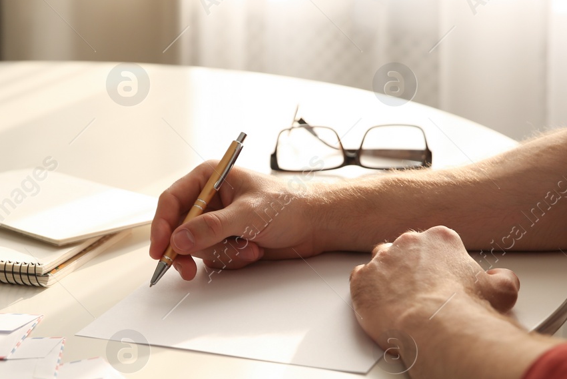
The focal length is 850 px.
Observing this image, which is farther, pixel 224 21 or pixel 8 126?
pixel 224 21

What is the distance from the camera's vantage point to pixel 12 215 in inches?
35.7

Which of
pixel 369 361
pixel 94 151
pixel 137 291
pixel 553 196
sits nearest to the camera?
pixel 369 361

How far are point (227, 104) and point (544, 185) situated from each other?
0.58 meters

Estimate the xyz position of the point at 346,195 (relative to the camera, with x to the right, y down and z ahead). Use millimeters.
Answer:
(69, 6, 940)

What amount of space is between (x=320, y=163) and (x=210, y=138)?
173 mm

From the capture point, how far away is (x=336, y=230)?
90 cm

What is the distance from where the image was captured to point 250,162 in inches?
44.4

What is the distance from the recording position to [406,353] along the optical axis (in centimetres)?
67

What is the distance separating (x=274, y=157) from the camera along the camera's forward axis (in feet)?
3.62

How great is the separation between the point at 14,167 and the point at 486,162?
0.60m

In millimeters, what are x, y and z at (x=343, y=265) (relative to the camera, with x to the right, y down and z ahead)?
(61, 77, 866)

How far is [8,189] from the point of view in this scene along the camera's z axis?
985mm

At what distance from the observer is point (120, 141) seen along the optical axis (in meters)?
1.21

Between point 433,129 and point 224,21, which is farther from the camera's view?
point 224,21

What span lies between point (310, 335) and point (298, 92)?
818mm

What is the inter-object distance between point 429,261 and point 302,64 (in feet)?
4.94

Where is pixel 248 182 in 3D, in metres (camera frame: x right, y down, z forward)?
(-0.04, -0.01, 0.93)

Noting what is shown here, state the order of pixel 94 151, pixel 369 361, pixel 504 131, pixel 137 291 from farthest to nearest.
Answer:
pixel 504 131 → pixel 94 151 → pixel 137 291 → pixel 369 361

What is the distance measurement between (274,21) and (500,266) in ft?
4.86

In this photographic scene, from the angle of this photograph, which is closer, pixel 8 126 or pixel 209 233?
pixel 209 233

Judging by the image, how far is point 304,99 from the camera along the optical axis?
56.3 inches

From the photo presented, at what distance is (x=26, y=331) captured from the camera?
0.71 meters
